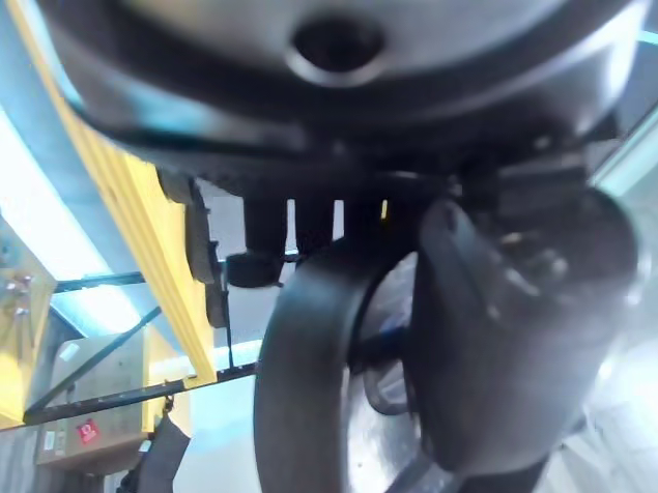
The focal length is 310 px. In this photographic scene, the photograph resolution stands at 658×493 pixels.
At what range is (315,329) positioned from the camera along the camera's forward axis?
72mm

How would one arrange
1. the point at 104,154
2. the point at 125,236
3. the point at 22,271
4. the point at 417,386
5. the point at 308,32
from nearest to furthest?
the point at 308,32
the point at 417,386
the point at 104,154
the point at 125,236
the point at 22,271

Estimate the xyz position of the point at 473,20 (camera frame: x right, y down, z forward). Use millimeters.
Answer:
(18, -28, 39)

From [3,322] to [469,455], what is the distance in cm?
122.7

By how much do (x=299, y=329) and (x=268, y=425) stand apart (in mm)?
26

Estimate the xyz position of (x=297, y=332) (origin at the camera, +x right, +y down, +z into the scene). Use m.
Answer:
(-0.008, 0.021, 0.074)

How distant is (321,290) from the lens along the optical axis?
3.00 inches

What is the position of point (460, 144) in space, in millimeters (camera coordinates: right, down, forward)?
(21, -16, 50)

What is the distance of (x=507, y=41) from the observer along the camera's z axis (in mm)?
41

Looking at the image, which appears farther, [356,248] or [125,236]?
[125,236]

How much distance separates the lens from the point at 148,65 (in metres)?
0.043

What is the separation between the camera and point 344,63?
0.045m

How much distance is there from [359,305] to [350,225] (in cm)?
3.2

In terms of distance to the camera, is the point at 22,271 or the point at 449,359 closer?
the point at 449,359

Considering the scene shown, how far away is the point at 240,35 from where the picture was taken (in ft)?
0.137

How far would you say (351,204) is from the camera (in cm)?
8.6

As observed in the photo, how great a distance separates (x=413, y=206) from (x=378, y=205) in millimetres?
18

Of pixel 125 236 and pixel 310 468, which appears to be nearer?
pixel 310 468

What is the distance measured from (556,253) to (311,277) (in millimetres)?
54

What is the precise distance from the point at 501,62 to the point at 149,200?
54.5 centimetres

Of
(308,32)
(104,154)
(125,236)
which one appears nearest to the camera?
(308,32)

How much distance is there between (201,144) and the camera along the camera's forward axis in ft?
0.166

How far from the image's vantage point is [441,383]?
5.9cm
